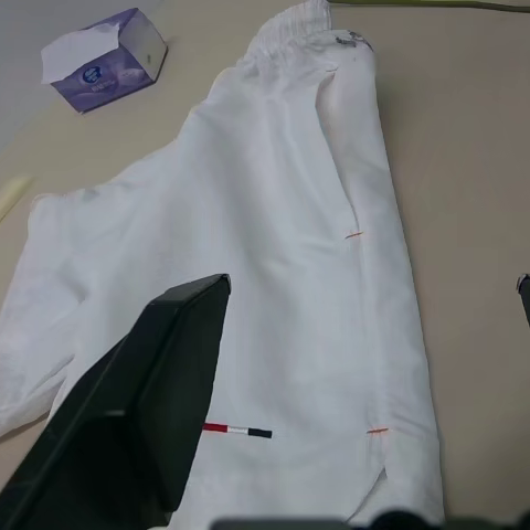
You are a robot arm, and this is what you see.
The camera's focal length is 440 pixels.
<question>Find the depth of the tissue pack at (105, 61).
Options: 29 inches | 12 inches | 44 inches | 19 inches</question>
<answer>19 inches</answer>
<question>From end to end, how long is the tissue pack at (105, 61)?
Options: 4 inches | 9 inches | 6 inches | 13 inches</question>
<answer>6 inches</answer>
